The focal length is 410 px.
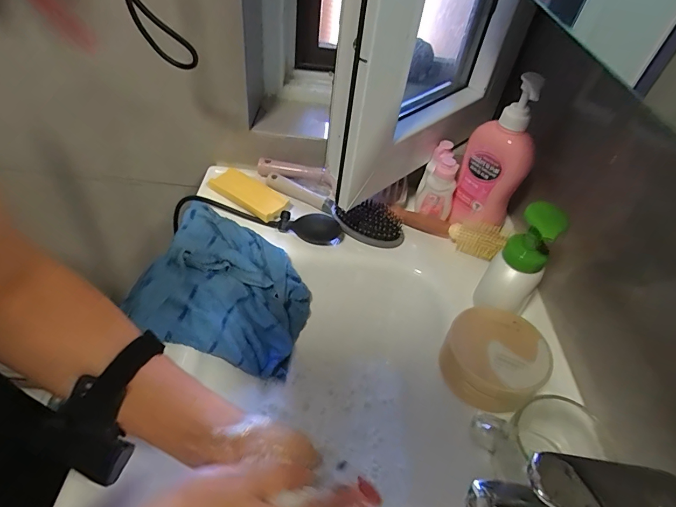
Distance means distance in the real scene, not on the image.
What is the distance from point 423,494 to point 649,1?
2.363ft

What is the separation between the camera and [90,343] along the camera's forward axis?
29.3 centimetres

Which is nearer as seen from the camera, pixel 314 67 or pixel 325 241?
pixel 325 241

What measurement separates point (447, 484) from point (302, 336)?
255 millimetres

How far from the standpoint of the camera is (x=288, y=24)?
66.1cm

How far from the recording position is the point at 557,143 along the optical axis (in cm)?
64.8

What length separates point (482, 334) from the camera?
46.3 centimetres

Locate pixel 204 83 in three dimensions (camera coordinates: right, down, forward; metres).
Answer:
(-0.201, -0.256, 0.597)

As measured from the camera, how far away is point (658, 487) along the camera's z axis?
273 millimetres

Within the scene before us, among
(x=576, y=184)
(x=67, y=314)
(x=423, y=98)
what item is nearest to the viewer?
(x=67, y=314)

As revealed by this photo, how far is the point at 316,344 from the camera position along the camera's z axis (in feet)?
1.952

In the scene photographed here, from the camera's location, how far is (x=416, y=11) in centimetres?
41.2

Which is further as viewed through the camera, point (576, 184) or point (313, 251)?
point (576, 184)

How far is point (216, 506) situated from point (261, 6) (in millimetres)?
659

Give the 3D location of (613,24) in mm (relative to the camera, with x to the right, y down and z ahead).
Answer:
(432, -361, 657)

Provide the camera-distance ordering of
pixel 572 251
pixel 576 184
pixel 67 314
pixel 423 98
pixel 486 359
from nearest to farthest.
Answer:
pixel 67 314 → pixel 486 359 → pixel 572 251 → pixel 423 98 → pixel 576 184

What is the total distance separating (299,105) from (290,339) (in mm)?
406

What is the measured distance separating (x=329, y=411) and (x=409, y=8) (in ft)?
1.608

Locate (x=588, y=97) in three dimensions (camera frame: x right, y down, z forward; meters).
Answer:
(0.387, -0.242, 0.648)

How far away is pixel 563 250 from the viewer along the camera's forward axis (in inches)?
21.32

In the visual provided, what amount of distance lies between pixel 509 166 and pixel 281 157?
34.1 cm

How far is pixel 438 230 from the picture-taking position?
61.8 cm
